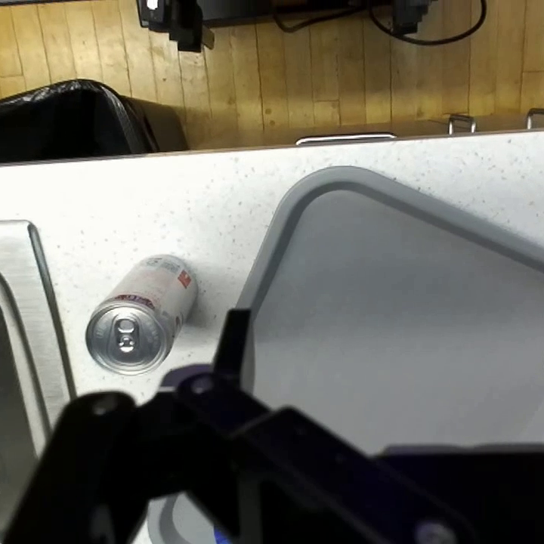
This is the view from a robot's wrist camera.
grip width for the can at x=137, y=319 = 53 millimeters.
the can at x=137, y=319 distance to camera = 359 millimeters.
